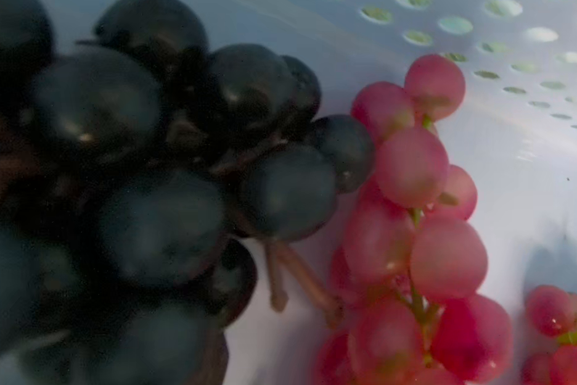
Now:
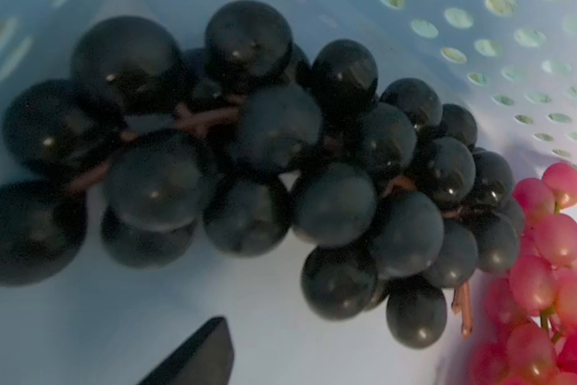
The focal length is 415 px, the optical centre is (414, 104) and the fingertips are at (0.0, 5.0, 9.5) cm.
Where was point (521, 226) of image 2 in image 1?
[359, 156]
